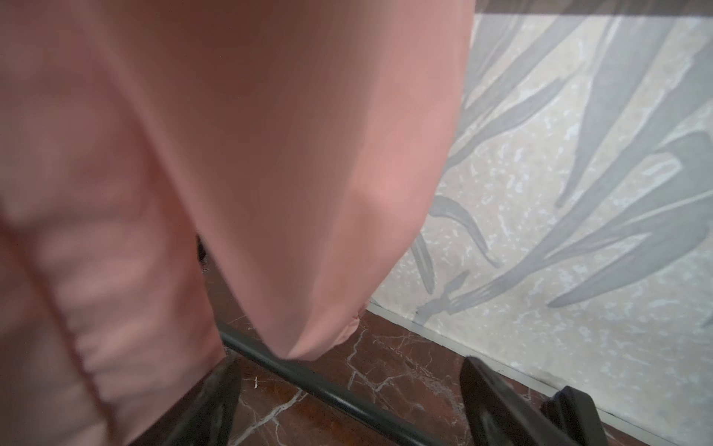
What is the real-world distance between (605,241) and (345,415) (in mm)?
311

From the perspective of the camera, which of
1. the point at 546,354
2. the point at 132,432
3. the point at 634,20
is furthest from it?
the point at 546,354

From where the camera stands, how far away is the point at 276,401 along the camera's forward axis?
0.869 feet

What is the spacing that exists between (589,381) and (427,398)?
0.674 ft

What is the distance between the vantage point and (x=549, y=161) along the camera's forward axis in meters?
0.25

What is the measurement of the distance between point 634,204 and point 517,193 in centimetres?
9.1

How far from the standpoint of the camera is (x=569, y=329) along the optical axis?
0.29 meters

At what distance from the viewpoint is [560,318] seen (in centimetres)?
29.4

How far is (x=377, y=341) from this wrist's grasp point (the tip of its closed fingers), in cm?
26.1

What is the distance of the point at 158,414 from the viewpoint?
3.58 inches

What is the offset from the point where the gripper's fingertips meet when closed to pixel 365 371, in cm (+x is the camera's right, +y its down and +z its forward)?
(2.0, 11.4, 20.4)

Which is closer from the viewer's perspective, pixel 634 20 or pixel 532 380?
pixel 634 20

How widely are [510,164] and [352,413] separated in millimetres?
286

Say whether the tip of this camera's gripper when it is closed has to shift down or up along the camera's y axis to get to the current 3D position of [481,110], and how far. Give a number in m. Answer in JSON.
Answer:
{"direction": "up", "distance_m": 0.159}

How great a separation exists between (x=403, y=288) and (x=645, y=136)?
0.942 ft

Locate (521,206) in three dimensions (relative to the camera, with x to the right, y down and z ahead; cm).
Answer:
(18.8, -1.8, 27.2)

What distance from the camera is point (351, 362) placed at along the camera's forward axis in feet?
1.01

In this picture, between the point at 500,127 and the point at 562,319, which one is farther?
the point at 562,319

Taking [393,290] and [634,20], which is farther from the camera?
[393,290]

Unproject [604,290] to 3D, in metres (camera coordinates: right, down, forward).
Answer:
(0.271, 0.066, 0.265)

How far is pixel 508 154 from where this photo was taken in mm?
260

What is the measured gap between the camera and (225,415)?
0.09 m

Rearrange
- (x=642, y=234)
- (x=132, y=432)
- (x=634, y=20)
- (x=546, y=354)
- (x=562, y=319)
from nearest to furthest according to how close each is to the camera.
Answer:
(x=132, y=432) < (x=634, y=20) < (x=642, y=234) < (x=562, y=319) < (x=546, y=354)

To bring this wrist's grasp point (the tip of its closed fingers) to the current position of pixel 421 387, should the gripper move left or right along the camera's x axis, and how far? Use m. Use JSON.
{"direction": "right", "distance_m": 0.084}

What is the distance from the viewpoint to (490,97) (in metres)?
0.25

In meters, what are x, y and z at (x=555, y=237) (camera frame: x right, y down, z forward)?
(0.222, 0.013, 0.267)

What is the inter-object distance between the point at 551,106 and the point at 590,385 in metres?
0.31
